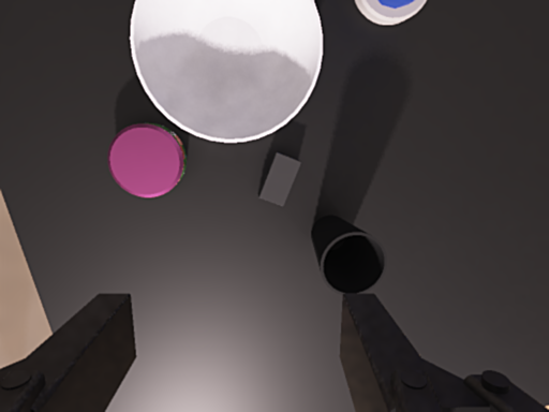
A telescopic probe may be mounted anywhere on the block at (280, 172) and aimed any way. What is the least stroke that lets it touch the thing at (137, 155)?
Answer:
3.8 in.
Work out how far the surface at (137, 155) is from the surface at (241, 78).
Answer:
5.9 in.
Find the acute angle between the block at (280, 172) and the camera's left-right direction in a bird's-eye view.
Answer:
68°.
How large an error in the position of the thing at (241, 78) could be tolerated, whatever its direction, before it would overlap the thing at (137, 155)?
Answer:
1.0 in.
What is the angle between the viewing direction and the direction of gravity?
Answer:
15°.
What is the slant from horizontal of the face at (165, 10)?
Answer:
50°.
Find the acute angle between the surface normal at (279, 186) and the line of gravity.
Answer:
0°.
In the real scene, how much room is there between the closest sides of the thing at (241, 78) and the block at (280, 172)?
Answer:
1.5 in.
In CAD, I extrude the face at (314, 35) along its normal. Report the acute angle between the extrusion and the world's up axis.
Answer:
66°.
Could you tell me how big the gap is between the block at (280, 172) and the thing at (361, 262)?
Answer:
2.1 in.
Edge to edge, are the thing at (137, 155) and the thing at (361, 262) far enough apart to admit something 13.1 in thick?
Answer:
No.
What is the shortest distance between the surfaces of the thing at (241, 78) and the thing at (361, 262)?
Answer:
5.1 in.
